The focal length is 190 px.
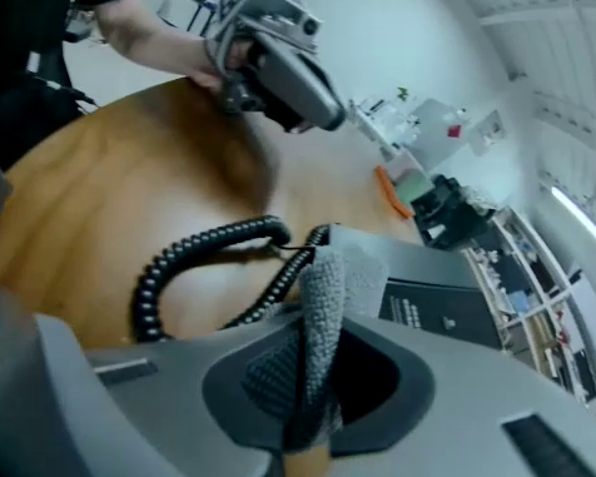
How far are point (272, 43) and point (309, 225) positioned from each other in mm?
175

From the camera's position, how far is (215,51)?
0.124 metres

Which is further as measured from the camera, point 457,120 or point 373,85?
point 373,85

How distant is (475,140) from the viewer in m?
1.706

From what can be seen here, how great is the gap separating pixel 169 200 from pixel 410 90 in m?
2.681

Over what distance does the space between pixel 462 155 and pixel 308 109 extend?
3099 mm

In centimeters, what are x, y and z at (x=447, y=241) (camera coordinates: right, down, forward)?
(138.9, 6.0, 144.9)

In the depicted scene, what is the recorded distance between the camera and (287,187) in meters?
0.209

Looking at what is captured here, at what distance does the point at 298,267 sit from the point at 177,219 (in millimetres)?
91

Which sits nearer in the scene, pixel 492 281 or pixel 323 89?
pixel 323 89

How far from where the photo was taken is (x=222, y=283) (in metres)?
0.119

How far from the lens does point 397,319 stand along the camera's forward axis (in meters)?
0.127

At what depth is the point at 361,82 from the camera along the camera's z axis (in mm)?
1704

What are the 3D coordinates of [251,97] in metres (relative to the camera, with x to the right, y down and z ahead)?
(-0.054, -0.146, 0.166)

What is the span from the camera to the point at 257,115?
0.247 m

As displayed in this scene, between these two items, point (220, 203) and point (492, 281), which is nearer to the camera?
point (220, 203)

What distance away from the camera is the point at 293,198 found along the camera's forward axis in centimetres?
20.6

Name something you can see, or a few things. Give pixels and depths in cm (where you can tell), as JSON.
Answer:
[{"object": "cloth", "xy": [327, 303]}, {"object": "phone", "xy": [443, 306], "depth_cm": 14.0}]
